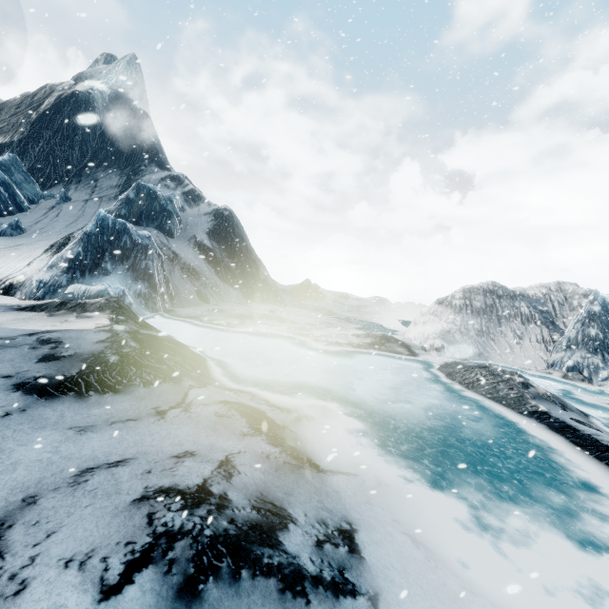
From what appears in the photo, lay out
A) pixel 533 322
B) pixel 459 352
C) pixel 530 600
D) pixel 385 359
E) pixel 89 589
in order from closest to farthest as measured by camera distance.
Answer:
pixel 89 589 → pixel 530 600 → pixel 385 359 → pixel 459 352 → pixel 533 322

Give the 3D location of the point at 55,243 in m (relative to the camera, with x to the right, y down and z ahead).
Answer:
(-17.16, -4.23, 21.00)

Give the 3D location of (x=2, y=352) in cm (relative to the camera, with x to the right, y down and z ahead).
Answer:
(-695, 111, 700)

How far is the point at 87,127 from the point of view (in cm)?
3734

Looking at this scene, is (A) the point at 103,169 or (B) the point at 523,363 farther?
(A) the point at 103,169

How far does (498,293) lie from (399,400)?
658 inches

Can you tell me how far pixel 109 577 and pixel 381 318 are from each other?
112ft

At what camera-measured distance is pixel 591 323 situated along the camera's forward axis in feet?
60.4

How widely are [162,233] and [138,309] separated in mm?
13057

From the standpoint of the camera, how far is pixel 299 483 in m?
4.37

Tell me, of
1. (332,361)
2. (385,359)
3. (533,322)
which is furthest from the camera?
(533,322)

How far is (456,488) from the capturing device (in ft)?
17.8

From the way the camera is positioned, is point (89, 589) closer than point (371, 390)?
Yes

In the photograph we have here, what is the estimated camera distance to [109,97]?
42156 millimetres

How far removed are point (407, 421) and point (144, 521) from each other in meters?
6.88

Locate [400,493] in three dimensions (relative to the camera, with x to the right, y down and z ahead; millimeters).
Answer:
(1509, 2980, 4805)

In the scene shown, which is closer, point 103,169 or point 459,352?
point 459,352

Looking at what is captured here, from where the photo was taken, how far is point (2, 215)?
25.9 metres

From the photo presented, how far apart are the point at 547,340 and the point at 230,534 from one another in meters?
23.2

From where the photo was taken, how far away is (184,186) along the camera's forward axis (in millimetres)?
37312

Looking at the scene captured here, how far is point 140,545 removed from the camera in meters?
2.81

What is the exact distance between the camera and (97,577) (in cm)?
246

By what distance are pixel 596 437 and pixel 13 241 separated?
32583 millimetres
